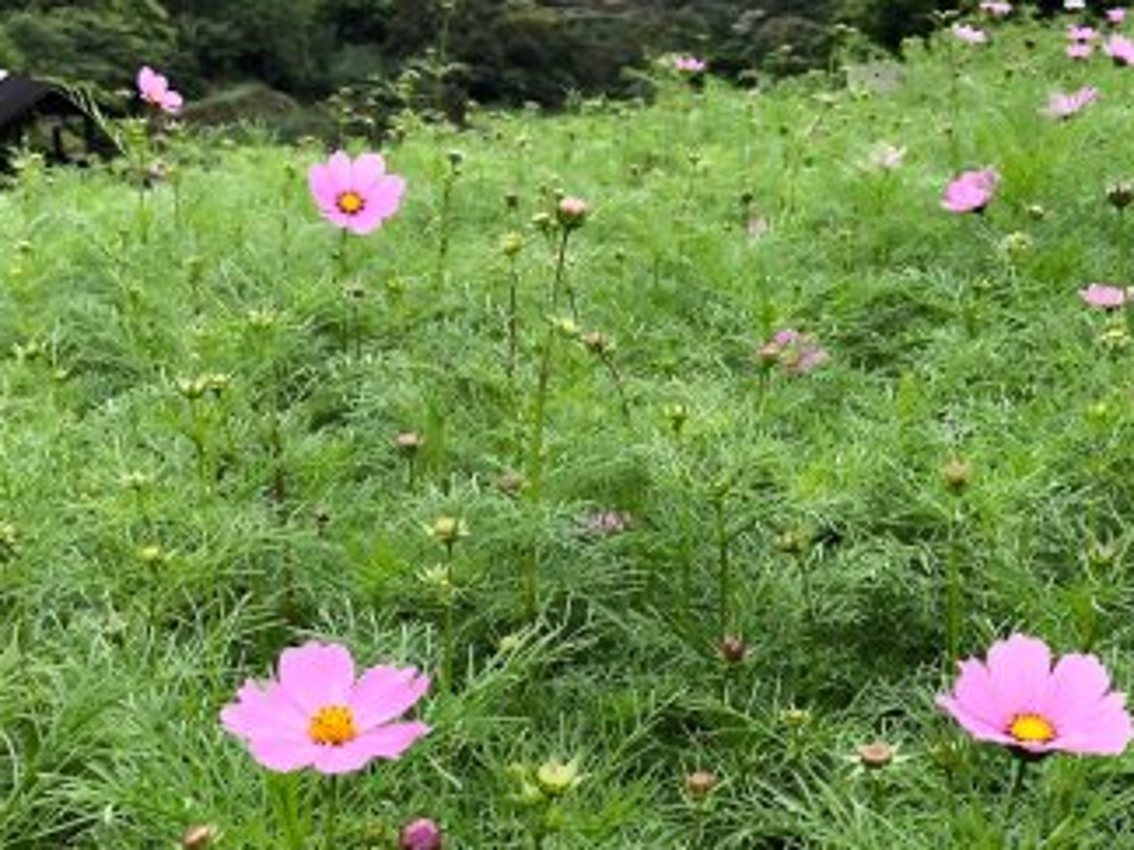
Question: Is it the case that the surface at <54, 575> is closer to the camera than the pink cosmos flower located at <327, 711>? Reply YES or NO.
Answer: NO

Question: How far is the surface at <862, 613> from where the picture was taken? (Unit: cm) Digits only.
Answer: 109.4

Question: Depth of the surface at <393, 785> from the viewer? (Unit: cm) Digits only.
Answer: 88.2

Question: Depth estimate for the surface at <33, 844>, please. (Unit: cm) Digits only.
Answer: 89.9

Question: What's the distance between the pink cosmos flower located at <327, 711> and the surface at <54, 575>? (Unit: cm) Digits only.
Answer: 36.5

